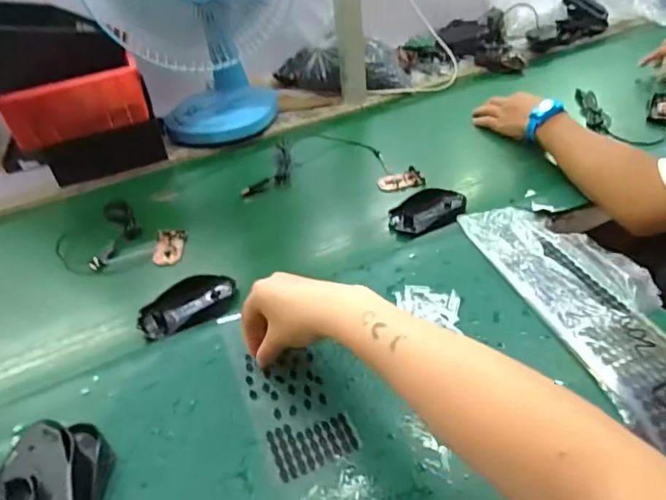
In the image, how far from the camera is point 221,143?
3.008 feet

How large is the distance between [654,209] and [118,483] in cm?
62.4

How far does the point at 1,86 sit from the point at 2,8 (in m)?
0.121

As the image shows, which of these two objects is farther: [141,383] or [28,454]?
[141,383]

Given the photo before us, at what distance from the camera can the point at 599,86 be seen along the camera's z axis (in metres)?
1.008

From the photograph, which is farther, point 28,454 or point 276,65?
point 276,65

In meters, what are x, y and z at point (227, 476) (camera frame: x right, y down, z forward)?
(-0.088, 0.189, 0.417)

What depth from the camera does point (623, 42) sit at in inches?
47.28

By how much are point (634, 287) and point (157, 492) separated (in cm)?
50.6

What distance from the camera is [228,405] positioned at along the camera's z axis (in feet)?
1.539

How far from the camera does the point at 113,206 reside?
0.776m

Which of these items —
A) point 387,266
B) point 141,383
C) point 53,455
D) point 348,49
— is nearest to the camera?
point 53,455

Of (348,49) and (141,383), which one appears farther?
(348,49)

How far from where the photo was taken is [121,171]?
89.9cm

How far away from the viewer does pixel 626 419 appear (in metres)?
0.425

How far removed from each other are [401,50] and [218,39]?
403 millimetres

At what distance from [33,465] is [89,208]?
455mm

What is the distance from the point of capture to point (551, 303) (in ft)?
1.683

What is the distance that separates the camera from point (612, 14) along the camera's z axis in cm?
124.5

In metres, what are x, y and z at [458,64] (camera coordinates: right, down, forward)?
(0.271, -0.401, 1.079)

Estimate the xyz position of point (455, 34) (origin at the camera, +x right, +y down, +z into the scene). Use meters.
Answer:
(0.292, -0.514, 1.193)

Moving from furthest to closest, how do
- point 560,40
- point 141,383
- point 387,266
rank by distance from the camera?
point 560,40 → point 387,266 → point 141,383

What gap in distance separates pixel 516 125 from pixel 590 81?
0.367 metres
